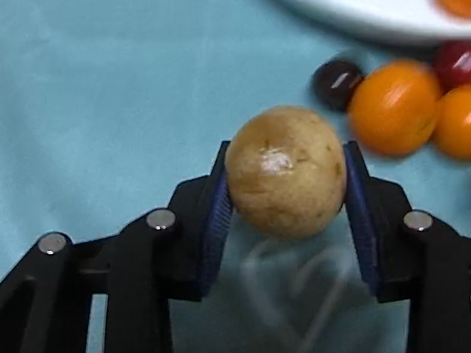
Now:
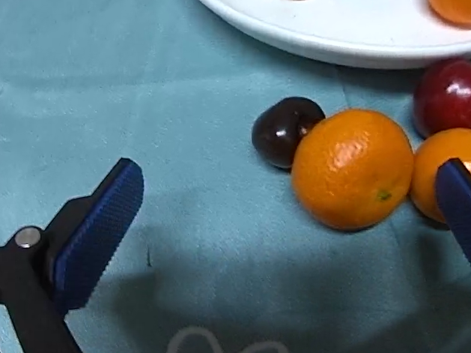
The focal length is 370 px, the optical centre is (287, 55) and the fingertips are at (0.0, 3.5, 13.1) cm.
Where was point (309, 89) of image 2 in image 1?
[348, 55]
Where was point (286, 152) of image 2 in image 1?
[342, 96]
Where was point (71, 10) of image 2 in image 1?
out of view
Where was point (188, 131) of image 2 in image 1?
[250, 80]
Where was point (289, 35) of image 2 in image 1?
[331, 10]
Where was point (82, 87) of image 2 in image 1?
[140, 39]
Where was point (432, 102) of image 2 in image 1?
[443, 71]
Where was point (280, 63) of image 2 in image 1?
[320, 34]
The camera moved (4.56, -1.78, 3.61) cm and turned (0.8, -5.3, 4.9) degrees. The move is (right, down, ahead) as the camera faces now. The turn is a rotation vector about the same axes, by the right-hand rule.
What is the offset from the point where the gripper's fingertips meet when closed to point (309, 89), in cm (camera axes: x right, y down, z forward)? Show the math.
Match in image 1: (348, 55)
Lens distortion: small
With the camera's turn undone = (348, 55) rotated by (-0.8, 5.3, -4.9) degrees = (384, 53)
Parallax in x = 384 - 309 = 75 px
Pixels from centre = 384 - 287 = 97 px
Depth = (focal length * move right - pixels from centre * move ahead) / parallax = (370 * 4.56 - 97 * 3.61) / 75 = (1687.2 - 350.17) / 75 = 1337.03 / 75 = 17.8 cm
Right of the camera = (x - centre x) * depth / focal length = (309 - 287) * 17.8 / 370 = 1.1 cm
Down from the camera = (y - centre y) * depth / focal length = (89 - 55) * 17.8 / 370 = 1.6 cm
From the fingertips = (right, down, depth) - fingertips = (1.1, 1.6, 17.8) - (0.0, 3.5, 13.1) = (1.1, -1.9, 4.7) cm
If I closed now, would that point be between the fingertips? no
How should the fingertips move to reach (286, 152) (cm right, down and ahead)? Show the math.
Match in image 1: (342, 96)
Lens distortion: small
With the camera's turn undone = (342, 96) rotated by (-0.8, 5.3, -4.9) degrees = (381, 96)
Parallax in x = 381 - 286 = 95 px
Pixels from centre = 381 - 287 = 94 px
Depth = (focal length * move right - pixels from centre * move ahead) / parallax = (370 * 4.56 - 94 * 3.61) / 95 = (1687.2 - 339.34) / 95 = 1347.86 / 95 = 14.2 cm
Right of the camera = (x - centre x) * depth / focal length = (286 - 287) * 14.2 / 370 = 0.0 cm
Down from the camera = (y - centre y) * depth / focal length = (152 - 55) * 14.2 / 370 = 3.7 cm
From the fingertips = (right, down, depth) - fingertips = (0.0, 3.7, 14.2) - (0.0, 3.5, 13.1) = (0.0, 0.2, 1.1) cm
If I closed now, would that point be between the fingertips? maybe
